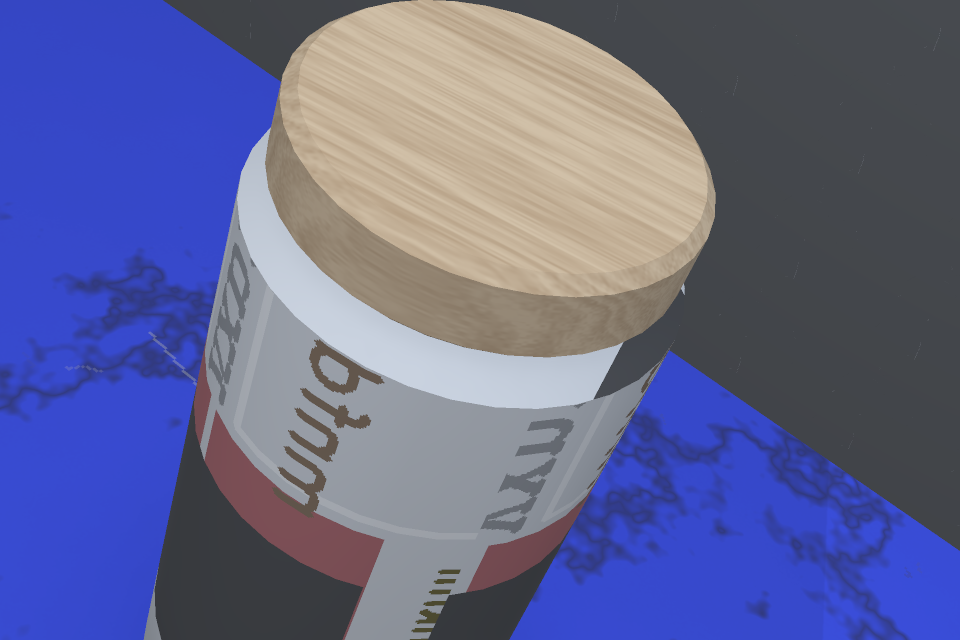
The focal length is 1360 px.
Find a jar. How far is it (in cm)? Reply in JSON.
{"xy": [426, 328], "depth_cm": 16.9}
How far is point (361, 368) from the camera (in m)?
0.173
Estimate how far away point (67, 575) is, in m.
0.282
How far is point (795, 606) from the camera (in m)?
0.332
